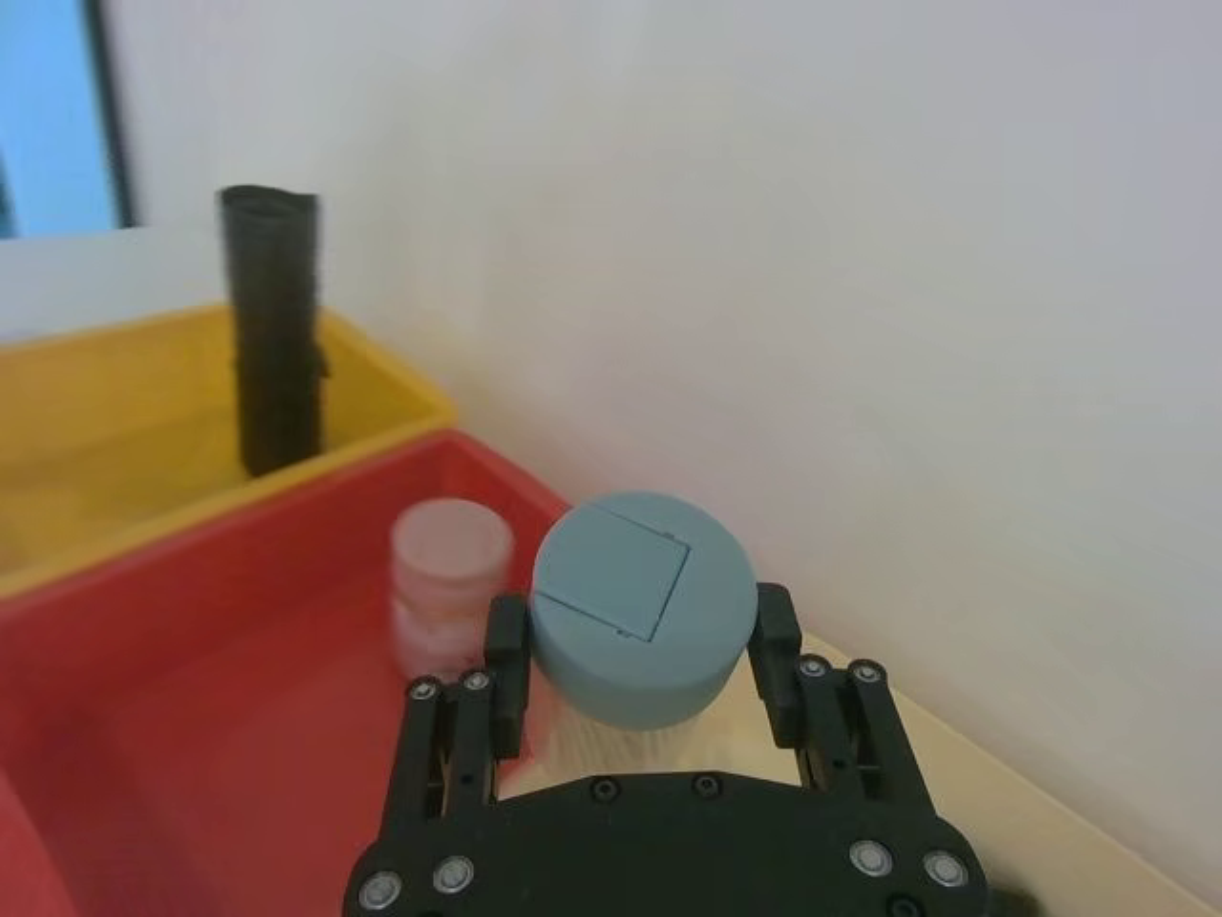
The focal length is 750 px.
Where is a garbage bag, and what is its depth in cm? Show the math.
Location: (270, 327)
Endpoints: (233, 333), (315, 326)
Span in pixels = √((315 − 233)² + (333 − 326)²) = 82 px
Physical span ≈ 3.8 cm
Distance = focal length × physical span / span in pixels = 750 × 3.8 / 82 = 34.8 cm
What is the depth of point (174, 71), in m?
0.637
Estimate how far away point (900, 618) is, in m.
0.331
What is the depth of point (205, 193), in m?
0.673
